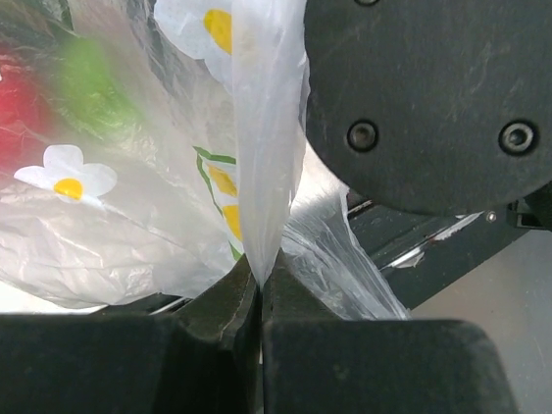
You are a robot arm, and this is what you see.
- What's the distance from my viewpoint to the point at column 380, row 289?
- It's 36.3 cm away.
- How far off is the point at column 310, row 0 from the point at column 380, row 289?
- Just about 32.9 cm.
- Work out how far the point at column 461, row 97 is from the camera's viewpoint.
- 6.3 cm.
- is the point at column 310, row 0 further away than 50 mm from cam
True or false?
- true
